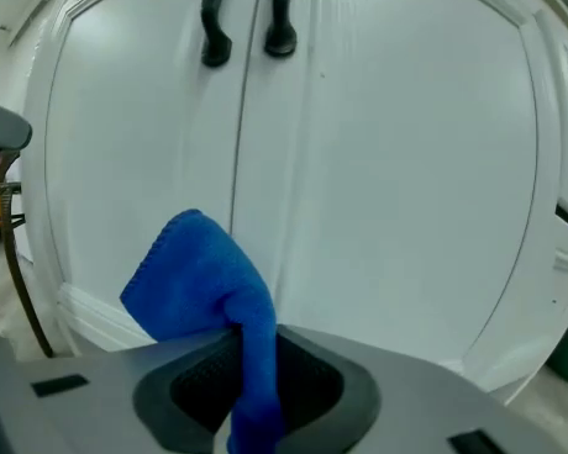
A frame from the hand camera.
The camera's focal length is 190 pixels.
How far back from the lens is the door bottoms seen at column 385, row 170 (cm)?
9.7 cm
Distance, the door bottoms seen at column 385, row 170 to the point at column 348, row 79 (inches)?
2.1 in
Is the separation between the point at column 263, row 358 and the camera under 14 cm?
Yep
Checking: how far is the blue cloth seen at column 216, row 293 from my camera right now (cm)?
9.7 cm
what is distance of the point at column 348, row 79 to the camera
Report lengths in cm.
8.6 cm
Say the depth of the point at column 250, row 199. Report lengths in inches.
4.1 in
